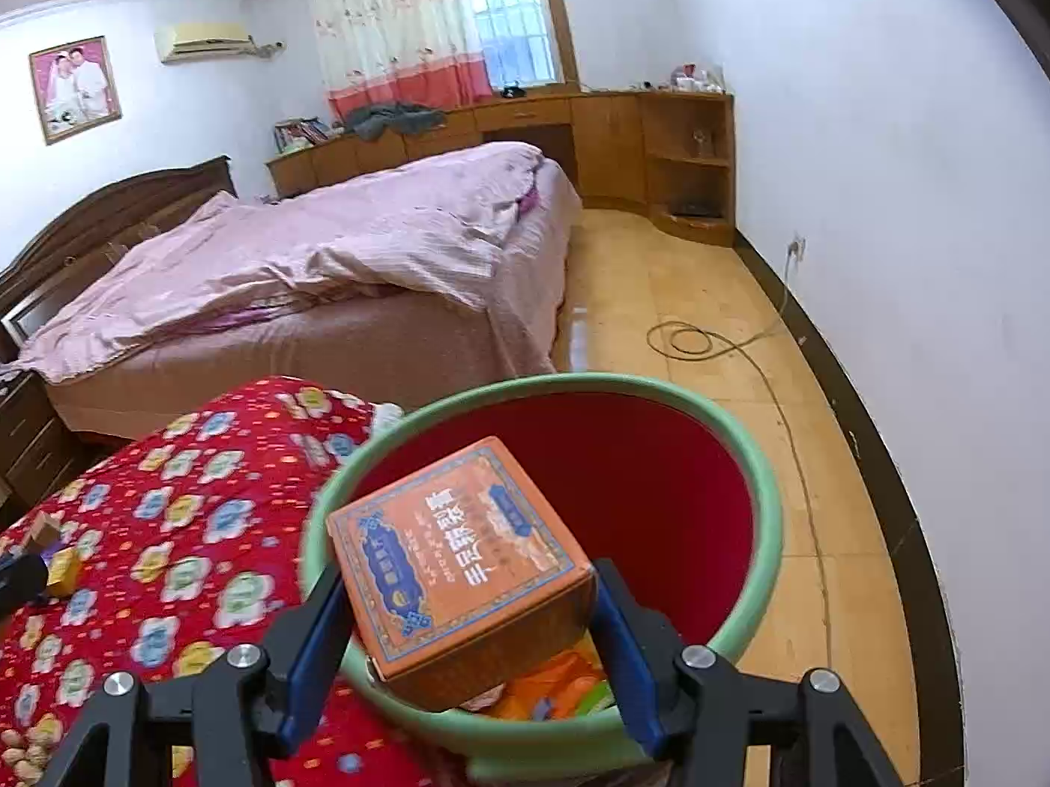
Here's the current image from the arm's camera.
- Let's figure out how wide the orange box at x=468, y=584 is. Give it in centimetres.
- 4.7 cm.
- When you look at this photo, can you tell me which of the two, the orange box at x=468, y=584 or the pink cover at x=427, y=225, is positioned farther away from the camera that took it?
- The pink cover.
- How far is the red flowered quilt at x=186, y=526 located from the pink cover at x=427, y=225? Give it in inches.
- 26.6 in.
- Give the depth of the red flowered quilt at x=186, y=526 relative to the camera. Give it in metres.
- 0.288 m.
